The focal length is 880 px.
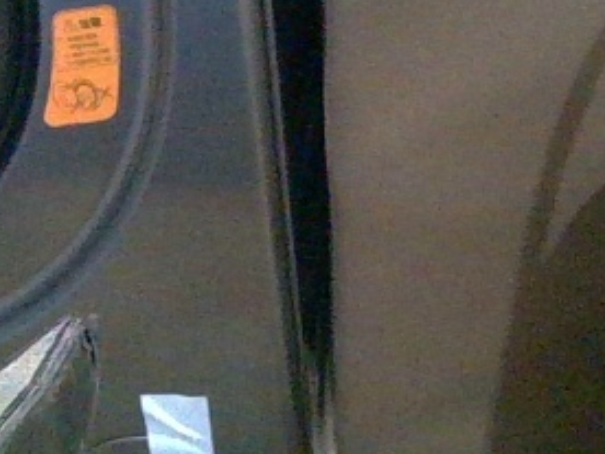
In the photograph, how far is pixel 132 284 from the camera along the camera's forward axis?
0.503 meters

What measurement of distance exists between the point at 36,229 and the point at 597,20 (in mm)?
314

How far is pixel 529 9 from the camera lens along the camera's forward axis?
1.324ft

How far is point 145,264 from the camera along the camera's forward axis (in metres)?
0.495

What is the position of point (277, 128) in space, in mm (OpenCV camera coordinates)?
(-13, -52, 452)

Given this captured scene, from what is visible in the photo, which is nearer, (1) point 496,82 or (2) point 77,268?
(1) point 496,82

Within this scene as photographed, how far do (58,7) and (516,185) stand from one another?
250mm

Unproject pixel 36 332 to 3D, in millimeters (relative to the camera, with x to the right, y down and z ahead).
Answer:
(-155, 60, 530)

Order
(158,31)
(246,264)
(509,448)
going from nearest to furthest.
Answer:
(158,31) < (246,264) < (509,448)

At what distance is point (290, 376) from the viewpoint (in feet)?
1.787

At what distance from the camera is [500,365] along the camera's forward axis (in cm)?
54.9

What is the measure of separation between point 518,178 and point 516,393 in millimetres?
167

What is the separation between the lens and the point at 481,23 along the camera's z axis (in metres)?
0.410

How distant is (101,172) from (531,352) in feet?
0.912

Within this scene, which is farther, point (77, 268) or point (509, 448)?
point (509, 448)

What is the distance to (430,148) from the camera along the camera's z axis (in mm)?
457

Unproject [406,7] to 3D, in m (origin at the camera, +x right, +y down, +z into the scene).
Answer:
(0.050, -0.105, 0.409)

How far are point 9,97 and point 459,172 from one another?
23.4cm

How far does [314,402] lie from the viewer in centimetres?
58.2

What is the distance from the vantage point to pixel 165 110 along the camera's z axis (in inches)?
17.09

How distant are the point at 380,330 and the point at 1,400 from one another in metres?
0.464

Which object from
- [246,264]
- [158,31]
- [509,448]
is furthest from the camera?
[509,448]

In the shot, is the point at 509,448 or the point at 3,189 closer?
the point at 3,189
